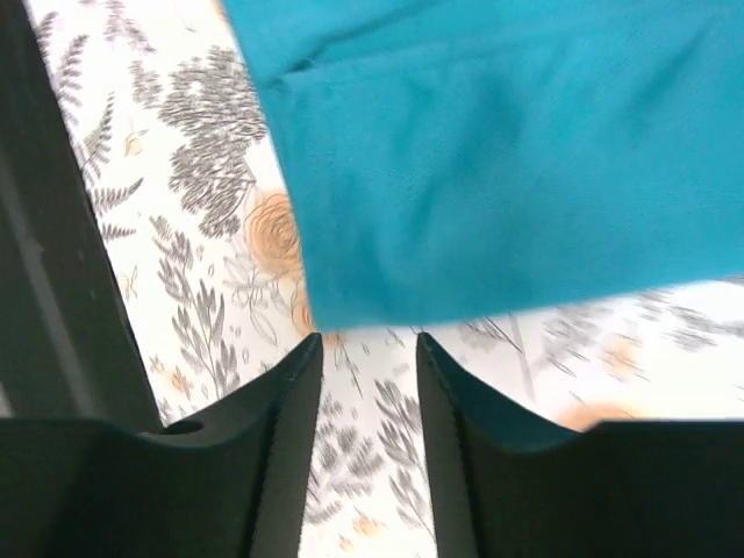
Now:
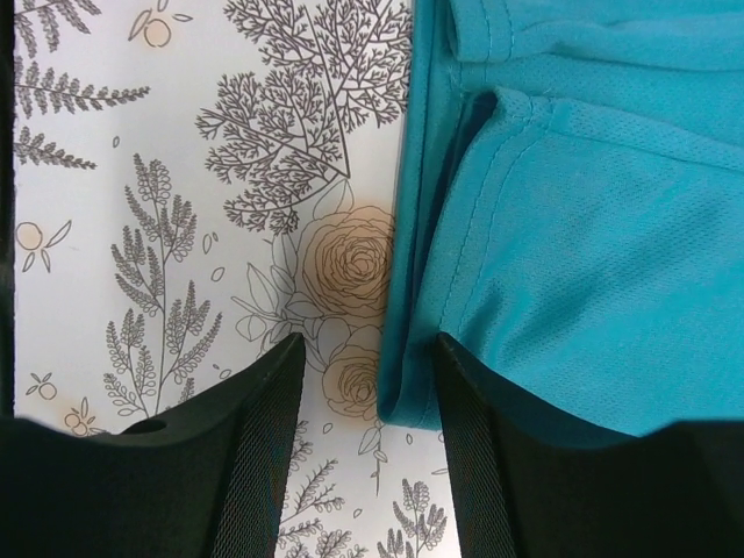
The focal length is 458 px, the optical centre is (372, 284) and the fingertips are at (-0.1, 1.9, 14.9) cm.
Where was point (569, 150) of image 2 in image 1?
[362, 91]
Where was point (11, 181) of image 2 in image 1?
[106, 255]
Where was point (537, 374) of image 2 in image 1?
[429, 267]
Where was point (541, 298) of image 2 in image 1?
[404, 210]
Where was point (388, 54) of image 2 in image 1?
[247, 96]
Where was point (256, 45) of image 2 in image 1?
[179, 129]
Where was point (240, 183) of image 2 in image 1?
[201, 211]
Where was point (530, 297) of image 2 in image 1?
[396, 212]
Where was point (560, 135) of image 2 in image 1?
[346, 84]
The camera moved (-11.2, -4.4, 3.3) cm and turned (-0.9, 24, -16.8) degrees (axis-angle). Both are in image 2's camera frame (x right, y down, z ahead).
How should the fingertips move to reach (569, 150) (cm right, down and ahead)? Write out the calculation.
Match in image 1: (362, 91)
Lens distortion: small
Without the rotation = (362, 91) rotated by (0.9, -24, 16.8) degrees = (224, 44)
Parallax in x = 224 − 569 = -345 px
Pixels from centre = 224 − 372 = -148 px
Depth = (focal length × move right − pixels from centre × move ahead) / parallax = (458 × (-11.2) − (-148) × 3.3) / (-345) = (-5129.6 − (-488.4)) / (-345) = -4641.2 / (-345) = 13.5 cm
Right of the camera = (x − centre x) × depth / focal length = (569 − 372) × 13.5 / 458 = 5.8 cm
Down from the camera = (y − centre y) × depth / focal length = (150 − 284) × 13.5 / 458 = -3.9 cm
Offset = (right, down, depth) − fingertips = (5.8, -3.9, 13.5) − (-0.1, 1.9, 14.9) = (5.9, -5.8, -1.4) cm
If I closed now, would that point be between the fingertips? no
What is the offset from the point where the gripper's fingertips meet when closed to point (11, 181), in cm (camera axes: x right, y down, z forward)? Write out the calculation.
Match in image 1: (106, 255)
Lens distortion: small
Without the rotation = (106, 255) rotated by (0.9, -24, 16.8) degrees = (-223, 85)
Parallax in x = -223 − 11 = -234 px
Pixels from centre = -223 − 372 = -595 px
Depth = (focal length × move right − pixels from centre × move ahead) / parallax = (458 × (-11.2) − (-595) × 3.3) / (-234) = (-5129.6 − (-1963.5)) / (-234) = -3166.1 / (-234) = 13.5 cm
Right of the camera ≈ -10.8 cm
Down from the camera ≈ -3.1 cm
Offset = (right, down, depth) − fingertips = (-10.8, -3.1, 13.5) − (-0.1, 1.9, 14.9) = (-10.7, -5.0, -1.4) cm
If I closed now, would that point be between the fingertips? no
